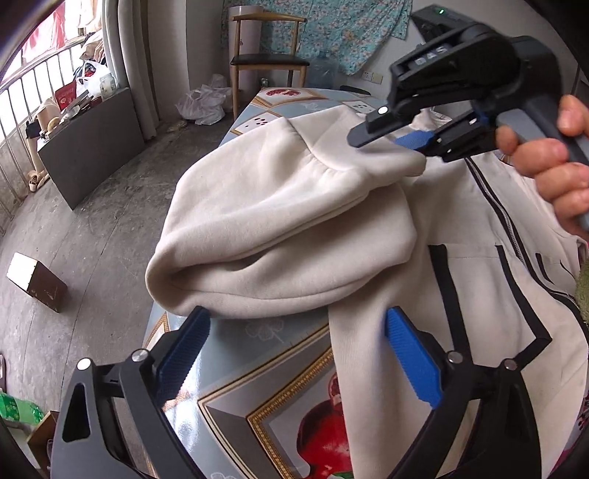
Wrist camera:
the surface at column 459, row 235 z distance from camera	154 millimetres
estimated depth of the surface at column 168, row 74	928 millimetres
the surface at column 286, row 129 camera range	167 millimetres
